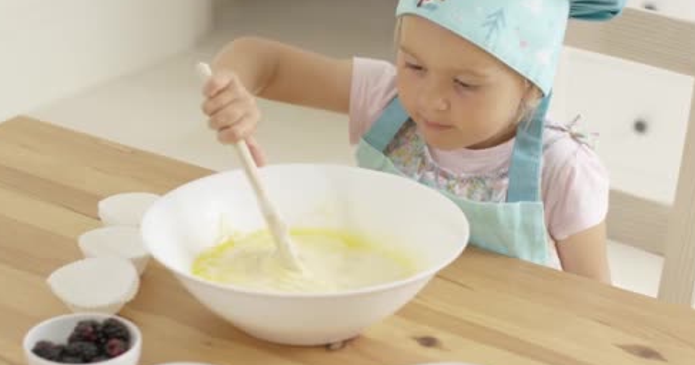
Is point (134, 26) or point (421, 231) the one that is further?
point (134, 26)

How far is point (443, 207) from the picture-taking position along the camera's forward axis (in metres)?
1.26

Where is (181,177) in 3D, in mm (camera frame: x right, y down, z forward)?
(-192, -6, 1478)

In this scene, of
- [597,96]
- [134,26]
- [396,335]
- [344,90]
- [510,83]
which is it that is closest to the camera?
[396,335]

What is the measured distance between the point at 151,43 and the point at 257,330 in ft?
8.96

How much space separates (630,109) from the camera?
9.57ft

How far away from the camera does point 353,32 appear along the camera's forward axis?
405 centimetres

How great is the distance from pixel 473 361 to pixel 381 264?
0.17 meters

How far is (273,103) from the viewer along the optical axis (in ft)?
11.7

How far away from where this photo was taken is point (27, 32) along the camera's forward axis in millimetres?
3288

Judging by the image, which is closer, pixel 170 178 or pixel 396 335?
pixel 396 335

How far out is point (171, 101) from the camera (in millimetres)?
3505

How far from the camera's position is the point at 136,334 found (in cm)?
109

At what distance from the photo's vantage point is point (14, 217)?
4.49 feet

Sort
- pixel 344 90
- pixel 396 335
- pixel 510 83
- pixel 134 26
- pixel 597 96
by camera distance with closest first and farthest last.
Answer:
pixel 396 335 → pixel 510 83 → pixel 344 90 → pixel 597 96 → pixel 134 26

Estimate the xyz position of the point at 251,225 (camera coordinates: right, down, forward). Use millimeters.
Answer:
(-99, 45, 1312)

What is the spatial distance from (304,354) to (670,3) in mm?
1908

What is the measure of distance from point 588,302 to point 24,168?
67cm

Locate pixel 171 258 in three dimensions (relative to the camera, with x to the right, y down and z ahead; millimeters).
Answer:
(-165, 72, 1197)

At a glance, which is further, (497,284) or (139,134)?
(139,134)

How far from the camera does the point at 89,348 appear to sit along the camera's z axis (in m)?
1.07

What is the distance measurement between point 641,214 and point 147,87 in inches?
89.2

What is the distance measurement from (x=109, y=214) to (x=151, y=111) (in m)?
2.13
